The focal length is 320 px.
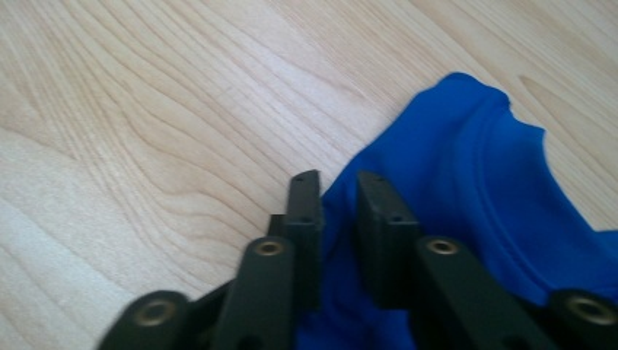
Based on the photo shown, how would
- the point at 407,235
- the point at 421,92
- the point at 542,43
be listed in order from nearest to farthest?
the point at 407,235, the point at 421,92, the point at 542,43

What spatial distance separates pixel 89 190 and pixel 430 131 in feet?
0.391

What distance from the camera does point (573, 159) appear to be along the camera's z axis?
0.423 feet

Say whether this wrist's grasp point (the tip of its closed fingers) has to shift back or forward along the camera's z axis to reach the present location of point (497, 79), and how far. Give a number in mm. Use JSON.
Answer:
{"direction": "forward", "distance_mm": 25}

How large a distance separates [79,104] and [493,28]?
0.179 meters

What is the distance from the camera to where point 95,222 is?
0.347 feet

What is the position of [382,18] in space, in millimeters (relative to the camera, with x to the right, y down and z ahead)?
(34, -71, 142)

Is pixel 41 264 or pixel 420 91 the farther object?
pixel 420 91

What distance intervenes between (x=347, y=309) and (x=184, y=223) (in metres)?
0.061

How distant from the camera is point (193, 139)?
0.385 ft

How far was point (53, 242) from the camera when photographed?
4.05 inches

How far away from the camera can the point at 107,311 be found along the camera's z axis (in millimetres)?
98

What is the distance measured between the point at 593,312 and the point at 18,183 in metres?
0.159

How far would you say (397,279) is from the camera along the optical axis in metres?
0.074

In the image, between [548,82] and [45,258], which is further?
[548,82]

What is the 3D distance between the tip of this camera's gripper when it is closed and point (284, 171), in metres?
0.021

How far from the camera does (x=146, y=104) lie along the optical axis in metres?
0.120

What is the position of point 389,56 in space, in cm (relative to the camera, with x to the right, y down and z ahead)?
(3.5, -5.2, 13.6)

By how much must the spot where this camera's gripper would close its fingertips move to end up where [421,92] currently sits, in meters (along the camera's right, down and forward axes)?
(0.036, -0.041, 0.011)

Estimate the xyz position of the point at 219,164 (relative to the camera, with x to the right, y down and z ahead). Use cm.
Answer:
(-3.2, -0.4, 11.5)

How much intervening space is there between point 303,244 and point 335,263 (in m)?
0.023

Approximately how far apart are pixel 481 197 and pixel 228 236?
8.3cm

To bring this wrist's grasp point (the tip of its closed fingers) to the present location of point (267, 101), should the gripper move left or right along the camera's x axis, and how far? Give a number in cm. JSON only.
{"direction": "left", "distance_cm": 2.5}

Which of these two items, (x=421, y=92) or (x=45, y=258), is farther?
(x=421, y=92)

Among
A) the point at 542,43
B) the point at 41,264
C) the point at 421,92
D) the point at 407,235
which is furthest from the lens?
the point at 542,43

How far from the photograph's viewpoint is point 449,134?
0.353ft

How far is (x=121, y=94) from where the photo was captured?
0.120 m
